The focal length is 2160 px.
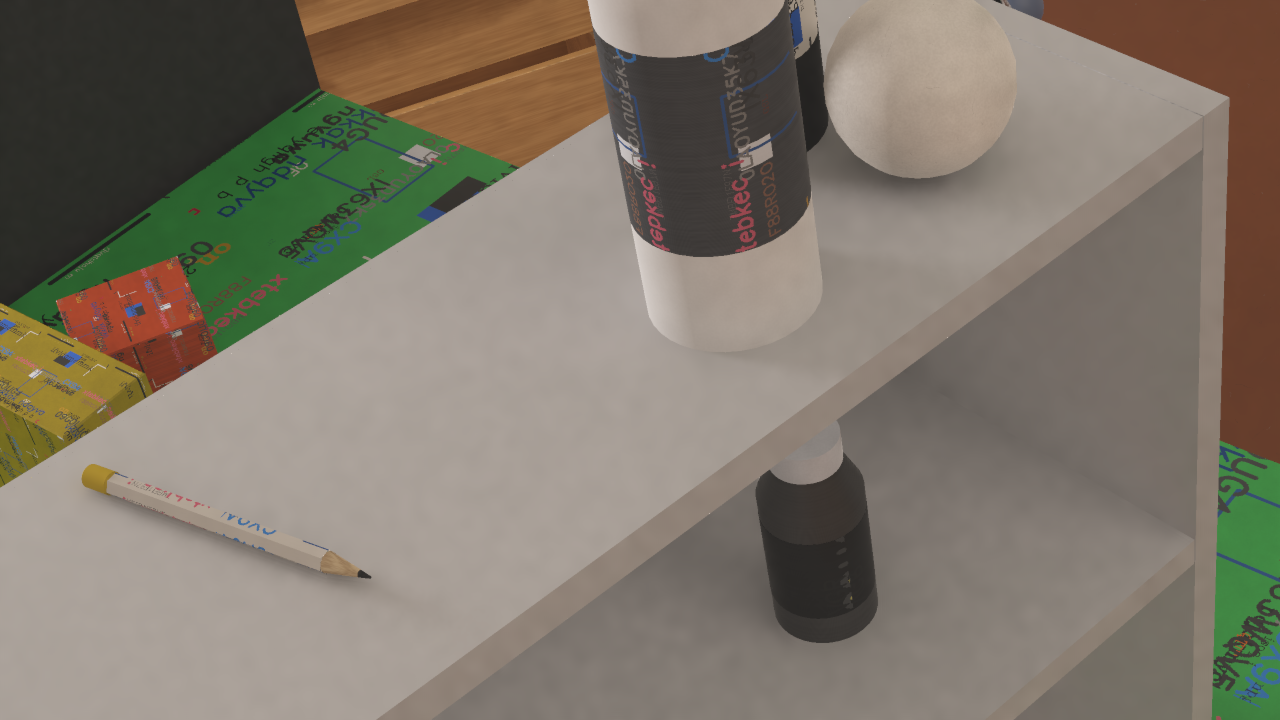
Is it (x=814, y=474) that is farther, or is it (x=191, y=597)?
(x=814, y=474)

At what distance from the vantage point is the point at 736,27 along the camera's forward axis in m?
0.634

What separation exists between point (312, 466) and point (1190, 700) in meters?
0.463

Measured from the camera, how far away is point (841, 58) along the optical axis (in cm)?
73.7

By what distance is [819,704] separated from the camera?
2.854 ft

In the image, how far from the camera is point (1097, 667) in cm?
102.0

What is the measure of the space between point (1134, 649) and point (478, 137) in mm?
1795

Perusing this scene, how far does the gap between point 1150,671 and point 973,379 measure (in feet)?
0.517

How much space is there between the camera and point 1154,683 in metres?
0.989

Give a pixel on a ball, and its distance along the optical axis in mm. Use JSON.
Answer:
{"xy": [920, 85], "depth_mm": 720}

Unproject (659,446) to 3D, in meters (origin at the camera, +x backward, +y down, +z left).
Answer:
(-0.681, 0.027, -0.006)

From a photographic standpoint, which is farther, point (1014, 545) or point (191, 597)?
point (1014, 545)

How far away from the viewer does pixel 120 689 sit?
636 millimetres

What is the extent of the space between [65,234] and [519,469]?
0.999 meters

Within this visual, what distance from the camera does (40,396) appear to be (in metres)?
1.040

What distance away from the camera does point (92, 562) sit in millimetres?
680

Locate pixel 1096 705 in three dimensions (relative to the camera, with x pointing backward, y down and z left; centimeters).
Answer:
(-103.9, 16.6, -21.9)

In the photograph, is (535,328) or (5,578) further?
(535,328)
